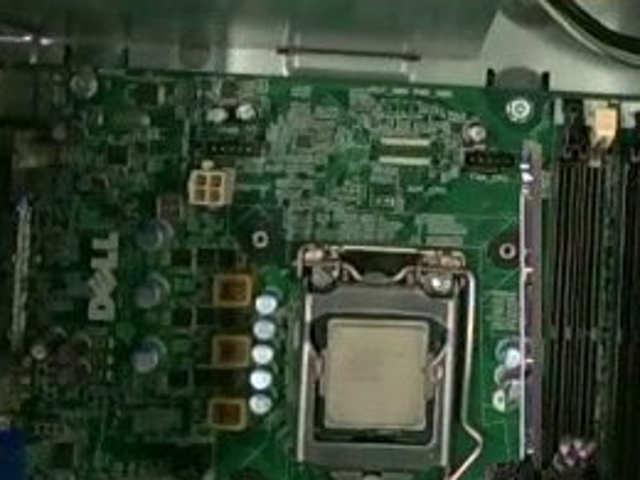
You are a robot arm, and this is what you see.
Tell me: the spot at [82, 6] or the spot at [363, 97], which is nearer the camera? -> spot at [82, 6]
Along the viewing direction, how far away is the spot at [392, 144]? (Unit: meters) Roughly is fine. Number only. -> 0.30
Distance of the spot at [372, 372] relative to the spot at [326, 48]? (Unit: meters) Roughly is fine. Number only. -> 0.10
The spot at [372, 372] — depth? (Unit: meters) Roughly is fine. Number only. -> 0.30
how far is the spot at [75, 89] from the spot at [82, 6] in real life
(Unit: meters) Roughly is fine. Number only. -> 0.08
Camera distance of the spot at [326, 48]? (Unit: meters) Roughly is fine. Number only. -> 0.30
Given 0.5 m, is the spot at [75, 89] nearer the camera than that? -> yes
